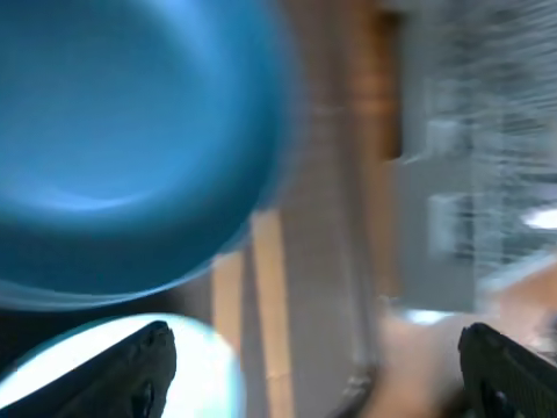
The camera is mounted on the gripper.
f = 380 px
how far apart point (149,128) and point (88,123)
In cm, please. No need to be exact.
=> 3 centimeters
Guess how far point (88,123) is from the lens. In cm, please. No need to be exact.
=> 22 centimeters
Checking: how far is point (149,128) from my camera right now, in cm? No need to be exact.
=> 24 centimeters
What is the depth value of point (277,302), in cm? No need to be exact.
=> 30 centimeters
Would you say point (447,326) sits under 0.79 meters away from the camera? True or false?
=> true
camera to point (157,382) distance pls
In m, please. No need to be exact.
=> 0.09 meters
